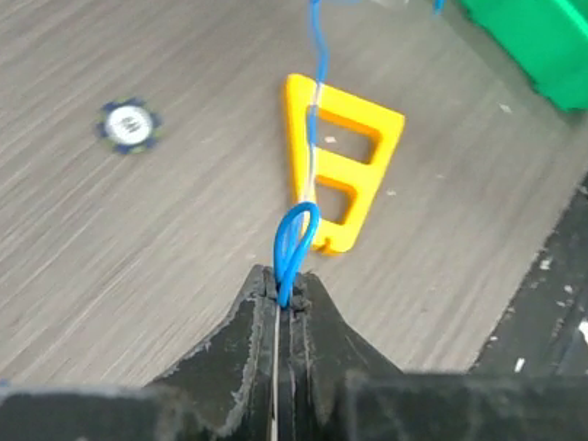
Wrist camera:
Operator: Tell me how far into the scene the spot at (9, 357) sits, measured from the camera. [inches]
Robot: 13.8 in
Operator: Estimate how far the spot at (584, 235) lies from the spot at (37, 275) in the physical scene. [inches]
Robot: 17.5 in
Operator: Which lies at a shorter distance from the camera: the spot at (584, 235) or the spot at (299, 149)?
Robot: The spot at (299, 149)
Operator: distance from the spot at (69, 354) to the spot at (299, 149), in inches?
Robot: 7.9 in
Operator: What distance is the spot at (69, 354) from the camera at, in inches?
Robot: 14.2 in
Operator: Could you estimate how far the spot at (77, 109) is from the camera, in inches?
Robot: 16.0 in
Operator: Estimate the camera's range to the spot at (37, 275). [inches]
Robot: 14.5 in
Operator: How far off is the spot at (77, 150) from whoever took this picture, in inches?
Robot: 15.7 in
